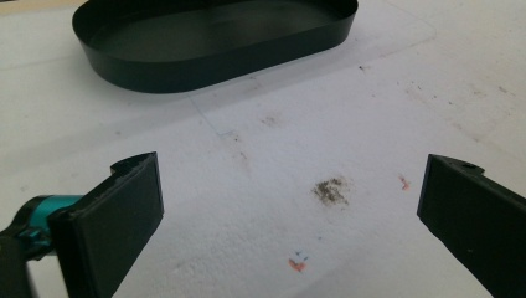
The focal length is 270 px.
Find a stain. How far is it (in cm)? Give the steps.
Location: (329, 189)
Endpoints: (314, 192), (343, 191)
Apparent size = sqrt((343 - 314)**2 + (192 - 191)**2) = 29 px
Actual size ~ 2.0 cm
Depth = focal length * actual size / apparent size = 270 * 2.0 / 29 = 18.6 cm
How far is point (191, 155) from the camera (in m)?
0.19
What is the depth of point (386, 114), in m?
0.23
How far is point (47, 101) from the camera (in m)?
0.21
